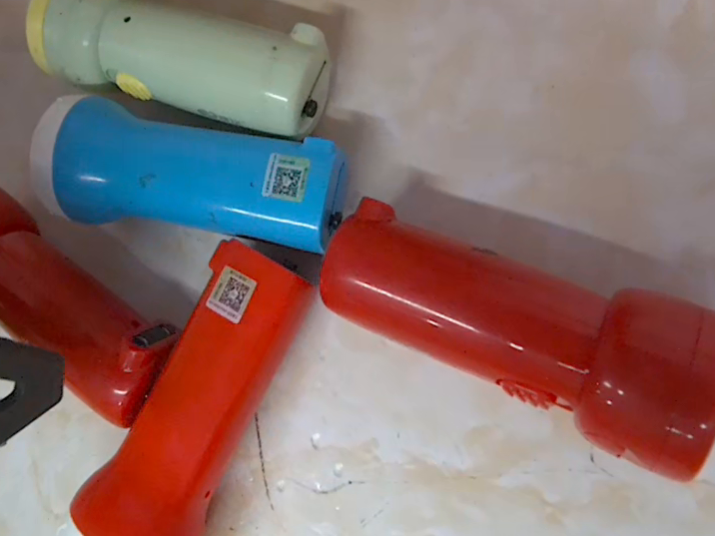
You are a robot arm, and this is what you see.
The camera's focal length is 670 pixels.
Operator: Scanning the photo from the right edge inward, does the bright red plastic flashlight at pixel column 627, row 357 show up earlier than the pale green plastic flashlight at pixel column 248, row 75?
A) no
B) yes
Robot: B
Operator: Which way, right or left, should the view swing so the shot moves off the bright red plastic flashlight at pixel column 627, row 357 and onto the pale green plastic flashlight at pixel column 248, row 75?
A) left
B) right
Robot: A
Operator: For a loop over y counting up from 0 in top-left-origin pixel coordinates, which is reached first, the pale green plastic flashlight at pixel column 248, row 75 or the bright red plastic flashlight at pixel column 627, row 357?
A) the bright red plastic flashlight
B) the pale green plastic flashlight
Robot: B
